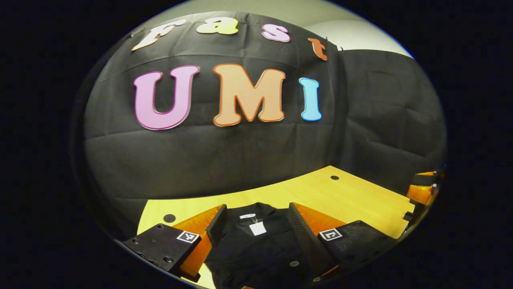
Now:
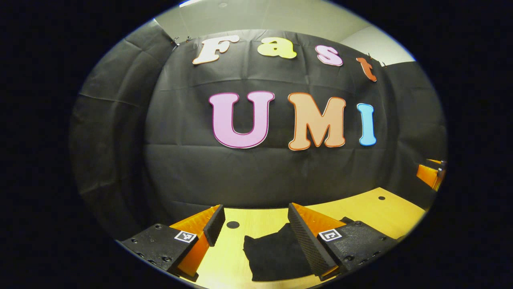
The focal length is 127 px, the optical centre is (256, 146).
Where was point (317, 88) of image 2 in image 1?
[252, 60]
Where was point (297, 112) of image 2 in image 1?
[223, 84]
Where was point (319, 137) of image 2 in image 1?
[251, 111]
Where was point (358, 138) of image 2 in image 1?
[300, 112]
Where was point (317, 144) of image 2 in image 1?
[249, 119]
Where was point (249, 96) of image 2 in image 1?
[172, 72]
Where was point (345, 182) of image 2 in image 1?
[288, 160]
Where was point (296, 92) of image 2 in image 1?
[224, 64]
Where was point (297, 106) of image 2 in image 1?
[224, 77]
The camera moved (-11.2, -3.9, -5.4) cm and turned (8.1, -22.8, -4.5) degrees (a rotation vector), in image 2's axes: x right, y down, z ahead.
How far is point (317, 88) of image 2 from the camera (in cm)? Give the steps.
Same point in image 1: (252, 60)
Lens distortion: too large to triangulate
Depth ~ 54.5 cm
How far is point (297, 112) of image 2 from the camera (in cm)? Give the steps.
Same point in image 1: (223, 84)
Lens distortion: too large to triangulate
Depth ~ 55.5 cm
